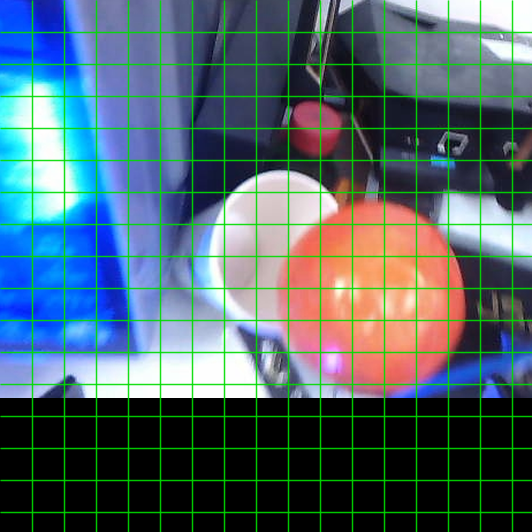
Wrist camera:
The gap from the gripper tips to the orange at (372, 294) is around 3.7 inches.
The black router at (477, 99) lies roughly 9.7 inches from the fingertips.
